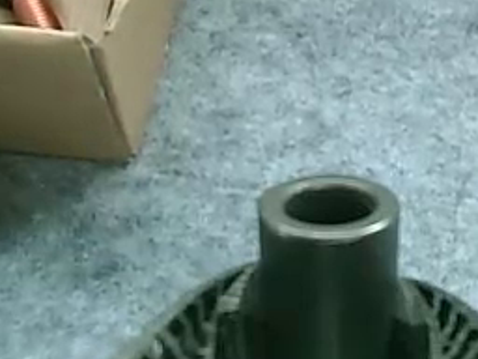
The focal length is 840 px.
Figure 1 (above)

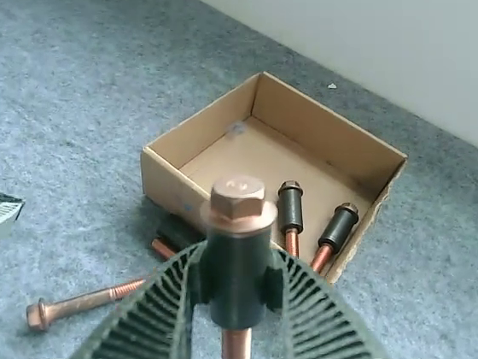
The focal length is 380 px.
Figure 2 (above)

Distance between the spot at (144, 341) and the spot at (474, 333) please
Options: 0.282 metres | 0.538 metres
0.282 metres
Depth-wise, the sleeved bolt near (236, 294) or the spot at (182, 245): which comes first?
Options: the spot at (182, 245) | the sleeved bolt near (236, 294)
the sleeved bolt near (236, 294)
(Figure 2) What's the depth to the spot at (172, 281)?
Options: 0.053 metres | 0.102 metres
0.102 metres
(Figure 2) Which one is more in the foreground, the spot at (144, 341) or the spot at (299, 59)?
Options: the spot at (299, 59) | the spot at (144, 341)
the spot at (144, 341)
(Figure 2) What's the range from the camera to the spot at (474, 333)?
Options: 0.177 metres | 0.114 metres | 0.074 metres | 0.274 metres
0.274 metres
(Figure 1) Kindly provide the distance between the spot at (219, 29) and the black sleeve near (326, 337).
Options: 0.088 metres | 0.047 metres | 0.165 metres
0.165 metres
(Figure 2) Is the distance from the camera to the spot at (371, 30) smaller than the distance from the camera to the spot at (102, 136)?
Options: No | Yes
No
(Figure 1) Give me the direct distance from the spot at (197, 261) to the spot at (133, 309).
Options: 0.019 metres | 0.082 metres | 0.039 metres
0.019 metres
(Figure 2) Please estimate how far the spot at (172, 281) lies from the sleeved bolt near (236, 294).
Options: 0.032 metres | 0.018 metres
0.018 metres
